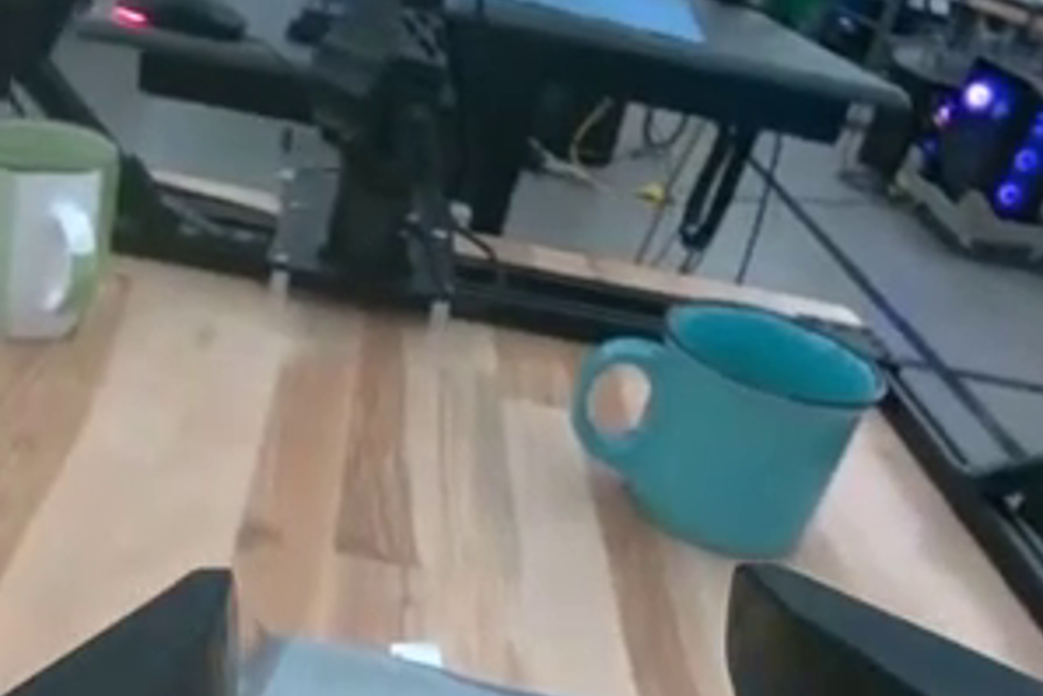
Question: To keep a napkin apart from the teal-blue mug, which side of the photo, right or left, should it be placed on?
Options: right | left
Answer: left

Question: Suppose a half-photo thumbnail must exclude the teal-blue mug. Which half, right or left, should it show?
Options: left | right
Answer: left

